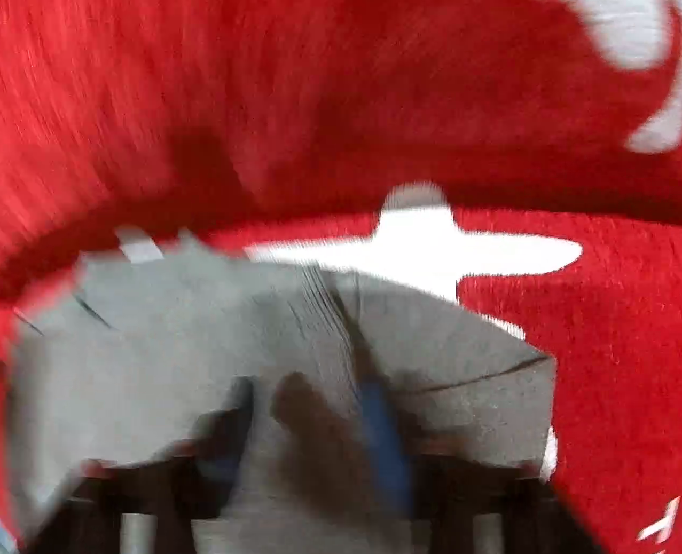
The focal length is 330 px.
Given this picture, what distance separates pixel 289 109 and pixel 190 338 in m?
0.14

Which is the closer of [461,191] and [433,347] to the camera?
[433,347]

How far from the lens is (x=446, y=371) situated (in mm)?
148

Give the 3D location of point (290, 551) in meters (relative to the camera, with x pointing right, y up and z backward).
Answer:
(-0.021, -0.134, -0.119)

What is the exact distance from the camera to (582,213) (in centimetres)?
17.7

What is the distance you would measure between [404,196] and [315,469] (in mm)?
163

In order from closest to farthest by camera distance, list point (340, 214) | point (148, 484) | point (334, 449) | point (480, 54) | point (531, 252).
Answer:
1. point (148, 484)
2. point (480, 54)
3. point (334, 449)
4. point (531, 252)
5. point (340, 214)

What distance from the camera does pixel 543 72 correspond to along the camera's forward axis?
0.292 feet

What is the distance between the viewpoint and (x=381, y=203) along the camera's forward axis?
0.20 m

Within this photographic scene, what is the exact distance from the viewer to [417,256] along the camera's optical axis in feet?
0.63

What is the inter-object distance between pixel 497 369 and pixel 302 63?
15.4cm

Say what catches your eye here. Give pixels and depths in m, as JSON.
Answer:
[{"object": "grey garment", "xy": [191, 345], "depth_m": 0.184}]

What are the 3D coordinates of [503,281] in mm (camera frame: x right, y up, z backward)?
(95, -1, -175)

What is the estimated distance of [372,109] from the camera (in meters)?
0.12

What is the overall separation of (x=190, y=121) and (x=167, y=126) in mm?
12

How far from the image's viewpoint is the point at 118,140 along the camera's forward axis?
4.88 inches

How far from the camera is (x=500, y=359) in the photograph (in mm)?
142

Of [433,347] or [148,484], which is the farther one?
[433,347]
